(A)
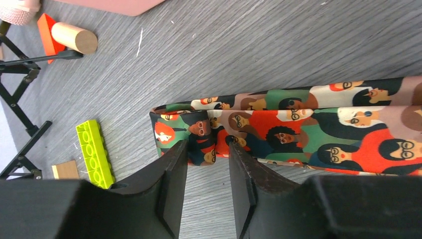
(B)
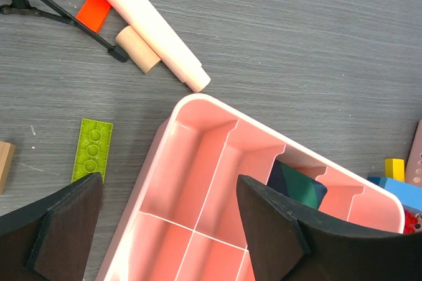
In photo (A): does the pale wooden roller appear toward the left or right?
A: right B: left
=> B: left
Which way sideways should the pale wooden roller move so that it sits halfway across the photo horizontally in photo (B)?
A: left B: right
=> B: right
